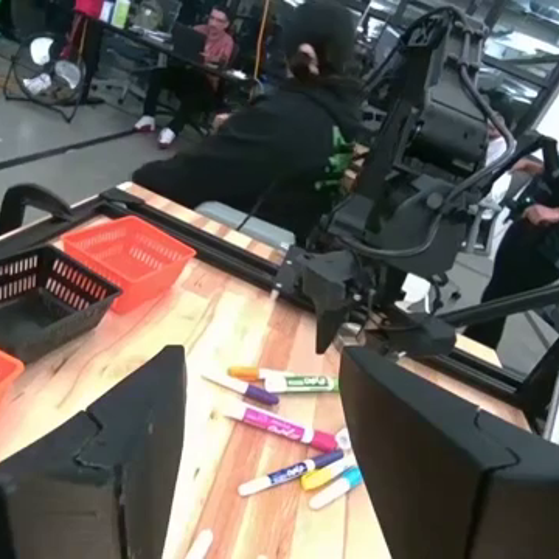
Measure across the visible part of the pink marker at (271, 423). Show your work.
True size ≈ 12.3 cm
Opposite edges: (226, 407), (337, 446)
Apparent size = √((337 − 226)² + (446 − 407)²) = 118 px
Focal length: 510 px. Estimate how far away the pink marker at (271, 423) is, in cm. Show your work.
Distance from the camera = focal length × true size / apparent size = 510 × 12.3 / 118 = 53.2 cm
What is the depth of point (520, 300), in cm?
69.7
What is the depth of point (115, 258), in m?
0.698
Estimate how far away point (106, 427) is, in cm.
6.9
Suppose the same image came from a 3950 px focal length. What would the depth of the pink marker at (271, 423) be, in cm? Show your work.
Distance from the camera = focal length × true size / apparent size = 3950 × 12.3 / 118 = 411.7 cm
